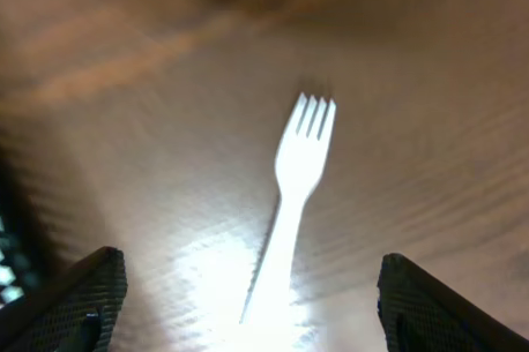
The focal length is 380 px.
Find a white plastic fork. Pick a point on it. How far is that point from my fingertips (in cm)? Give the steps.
Where the fingertips would meet: pixel (248, 280), depth ~ 9.5 cm
White plastic fork: pixel (307, 132), depth ~ 21.0 cm
Forward = object depth - fingertip depth = 21.0 - 9.5 = 11.5 cm
Right of the fingertips ~ 3.3 cm
Down from the fingertips ~ -4.1 cm
Total distance = sqrt(forward**2 + right**2 + down**2) = sqrt(11.5**2 + 3.3**2 + (-4.1)**2) = 12.6 cm
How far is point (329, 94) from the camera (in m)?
0.207
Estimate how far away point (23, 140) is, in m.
0.214
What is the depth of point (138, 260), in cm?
22.6
